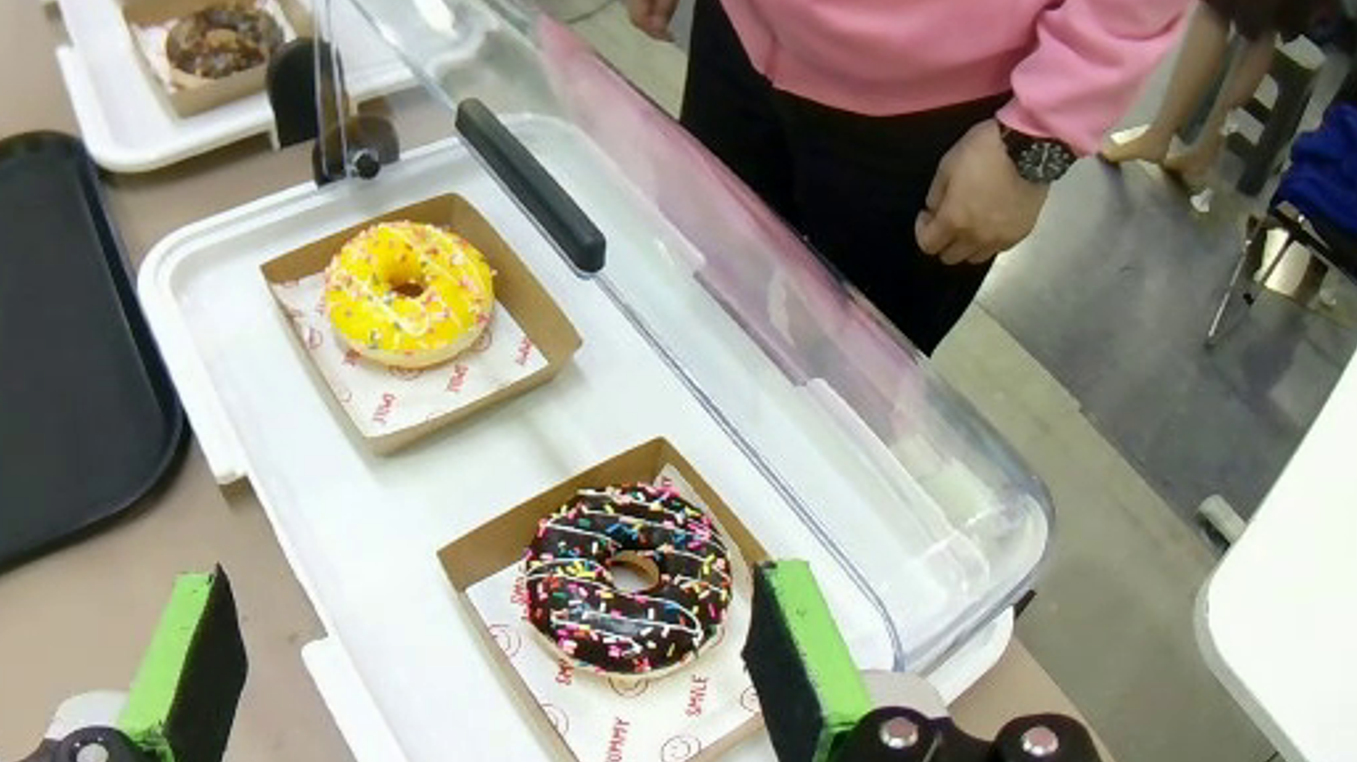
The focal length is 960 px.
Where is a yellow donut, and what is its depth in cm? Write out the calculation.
Location: (408, 289)
Edges: (326, 295), (493, 295)
Size in the image = 493 - 326 = 167 px
Real size ≈ 9.2 cm
Distance = focal length × real size / size in the image = 960 × 9.2 / 167 = 52.9 cm
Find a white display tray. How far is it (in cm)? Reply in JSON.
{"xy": [361, 522], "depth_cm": 45.5}
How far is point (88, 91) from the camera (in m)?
0.65
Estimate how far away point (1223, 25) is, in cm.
182.2
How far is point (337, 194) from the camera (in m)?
0.59
